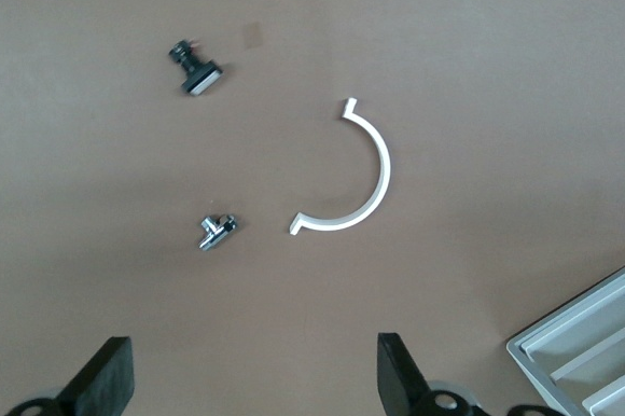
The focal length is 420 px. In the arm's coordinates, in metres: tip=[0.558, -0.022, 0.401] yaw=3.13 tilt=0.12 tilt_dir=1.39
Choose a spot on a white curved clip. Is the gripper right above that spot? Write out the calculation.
White curved clip: pixel (303, 220)
Going straight down, the gripper lands at: (281, 169)
Offset right in the picture ≈ 0.028 m
Offset up in the picture ≈ -0.067 m
Picture right, in the arm's axes = (cos(yaw), sin(yaw)) = (cos(3.13), sin(3.13)) = (-1.000, 0.012)
Picture up, in the arm's axes = (-sin(yaw), cos(yaw)) = (-0.012, -1.000)
Move = offset right × picture right + offset up × picture up = 0.028 × (-1.000, 0.012) + (-0.067) × (-0.012, -1.000) = (-0.027, 0.067) m
Target = tip + move = (0.558, -0.022) + (-0.027, 0.067) = (0.531, 0.045) m
Length of the move = √((-0.027)² + 0.067²) = 0.072 m
Lined up (within 0.02 m)? 0.072 ≥ 0.02, so no
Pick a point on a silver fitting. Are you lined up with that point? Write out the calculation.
Silver fitting: pixel (219, 227)
Going straight down, the gripper lands at: (281, 169)
Offset right in the picture ≈ -0.085 m
Offset up in the picture ≈ -0.074 m
Picture right, in the arm's axes = (cos(yaw), sin(yaw)) = (cos(3.13), sin(3.13)) = (-1.000, 0.012)
Picture up, in the arm's axes = (-sin(yaw), cos(yaw)) = (-0.012, -1.000)
Move = offset right × picture right + offset up × picture up = -0.085 × (-1.000, 0.012) + (-0.074) × (-0.012, -1.000) = (0.086, 0.073) m
Target = tip + move = (0.558, -0.022) + (0.086, 0.073) = (0.644, 0.051) m
Length of the move = √(0.086² + 0.073²) = 0.113 m
Lined up (within 0.02 m)? 0.113 ≥ 0.02, so no
